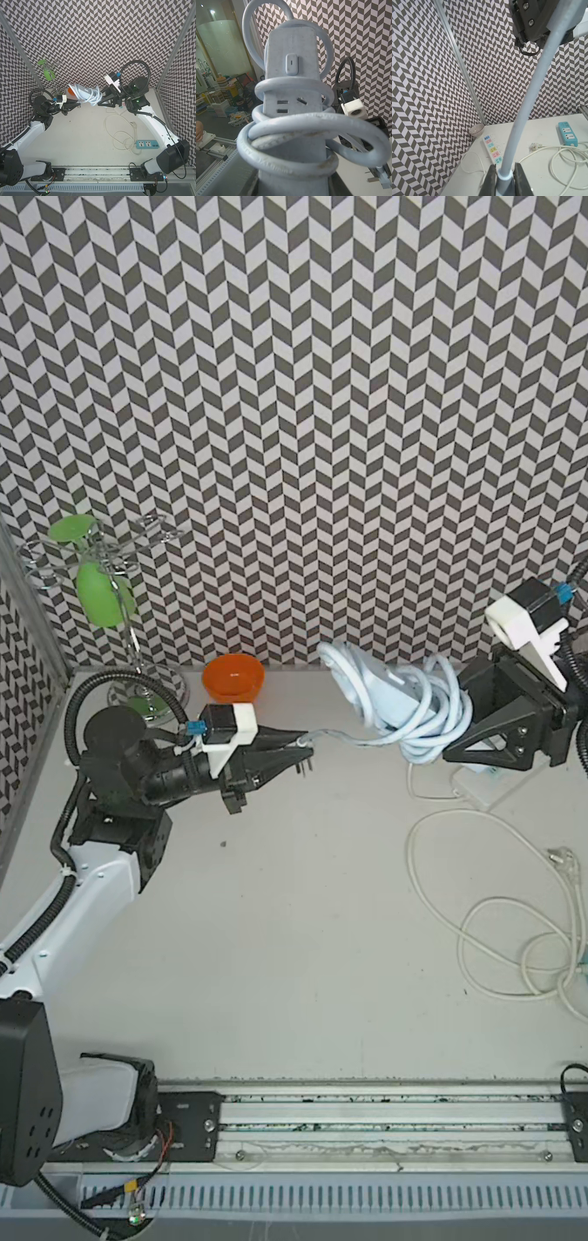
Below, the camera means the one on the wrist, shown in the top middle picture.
<question>To line the hand up with the power strip @ [291, 62], how far left or right, and how far up or down (centimetres)? Roughly is fine.</question>
<answer>Right by 0 cm / up by 7 cm.</answer>
<question>What is the distance between the camera and the power strip @ [291, 62] (centimetres)? Roughly is fine.</question>
<answer>9 cm.</answer>
